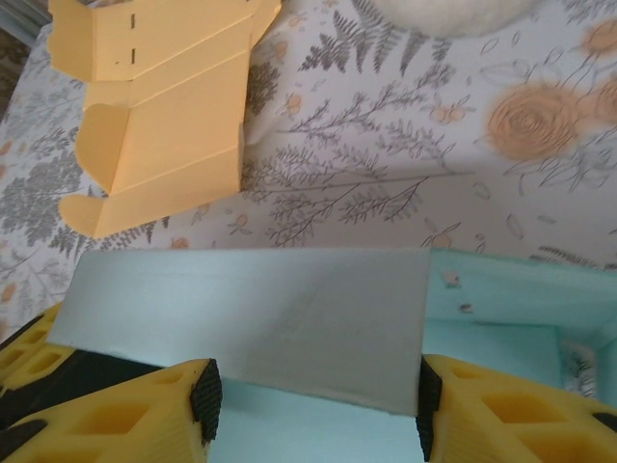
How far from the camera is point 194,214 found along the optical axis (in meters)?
0.282

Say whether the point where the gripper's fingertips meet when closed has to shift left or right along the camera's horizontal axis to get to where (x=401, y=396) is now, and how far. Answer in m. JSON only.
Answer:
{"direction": "right", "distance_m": 0.018}

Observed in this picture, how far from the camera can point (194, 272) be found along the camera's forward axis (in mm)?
124

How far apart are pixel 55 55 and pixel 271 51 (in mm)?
225

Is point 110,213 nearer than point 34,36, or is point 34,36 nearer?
point 110,213

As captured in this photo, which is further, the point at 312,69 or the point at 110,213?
the point at 110,213

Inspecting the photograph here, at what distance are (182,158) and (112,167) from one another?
0.273 ft

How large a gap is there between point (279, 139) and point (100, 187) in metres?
0.168

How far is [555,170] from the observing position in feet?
0.590

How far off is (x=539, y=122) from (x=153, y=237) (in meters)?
0.269

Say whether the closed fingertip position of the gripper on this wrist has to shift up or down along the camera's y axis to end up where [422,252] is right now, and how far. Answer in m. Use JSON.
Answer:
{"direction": "up", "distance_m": 0.030}

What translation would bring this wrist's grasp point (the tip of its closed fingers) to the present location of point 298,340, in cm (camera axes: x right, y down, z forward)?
(-0.5, -0.7, 0.4)

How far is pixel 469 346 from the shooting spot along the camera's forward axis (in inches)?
6.56

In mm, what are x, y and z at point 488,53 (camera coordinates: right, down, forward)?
(102, -103, 215)

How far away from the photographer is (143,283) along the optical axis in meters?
0.134

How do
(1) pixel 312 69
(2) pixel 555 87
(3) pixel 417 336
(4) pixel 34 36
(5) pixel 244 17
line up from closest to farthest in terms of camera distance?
(3) pixel 417 336, (2) pixel 555 87, (1) pixel 312 69, (5) pixel 244 17, (4) pixel 34 36

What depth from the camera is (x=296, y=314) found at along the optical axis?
101mm

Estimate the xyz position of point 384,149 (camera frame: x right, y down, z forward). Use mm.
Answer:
(44, -49, 227)

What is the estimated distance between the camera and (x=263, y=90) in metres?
0.291

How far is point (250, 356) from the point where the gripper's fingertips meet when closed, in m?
0.020

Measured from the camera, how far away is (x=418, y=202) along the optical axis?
20.6cm

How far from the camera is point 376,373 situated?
8.5 centimetres

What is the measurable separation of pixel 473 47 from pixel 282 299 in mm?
202

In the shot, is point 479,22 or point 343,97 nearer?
point 479,22

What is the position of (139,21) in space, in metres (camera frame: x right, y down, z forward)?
(-0.183, -0.223, 0.397)

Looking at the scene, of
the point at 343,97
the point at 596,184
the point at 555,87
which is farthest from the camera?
the point at 343,97
